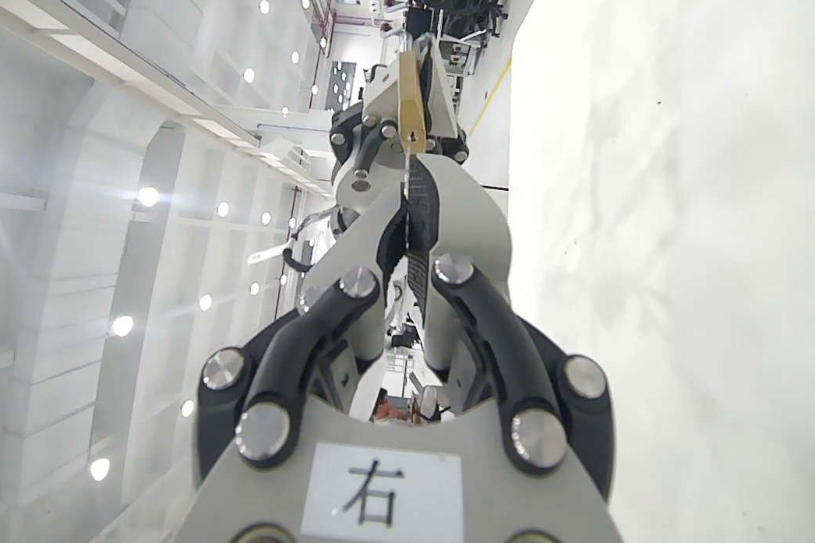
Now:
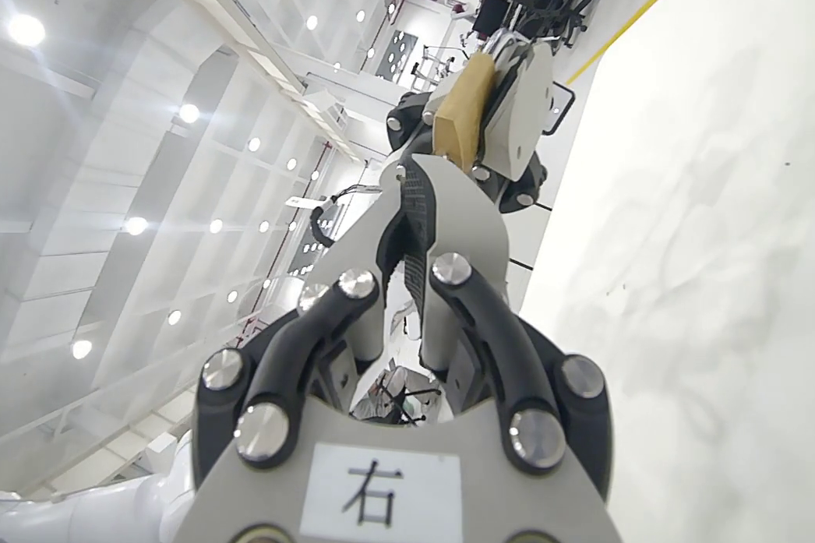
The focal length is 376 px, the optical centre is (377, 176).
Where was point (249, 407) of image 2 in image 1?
on the gripper
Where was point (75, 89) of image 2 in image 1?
[25, 204]
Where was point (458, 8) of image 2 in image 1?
[386, 27]
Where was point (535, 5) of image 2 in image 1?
[455, 6]
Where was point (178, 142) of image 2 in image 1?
[144, 229]
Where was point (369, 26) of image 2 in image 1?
[306, 65]
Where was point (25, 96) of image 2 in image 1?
out of view
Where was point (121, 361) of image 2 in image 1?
[144, 469]
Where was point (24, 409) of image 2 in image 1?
out of view
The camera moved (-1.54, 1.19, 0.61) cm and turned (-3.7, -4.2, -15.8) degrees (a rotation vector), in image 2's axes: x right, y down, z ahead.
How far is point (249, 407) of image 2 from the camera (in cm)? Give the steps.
In image 1: it moves with the camera, so can't triangulate
Depth by eye ≈ 6.2 cm
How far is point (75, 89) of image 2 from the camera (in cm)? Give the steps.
In image 1: (25, 204)
Lens distortion: too large to triangulate
Depth by eye ≈ 296.4 cm
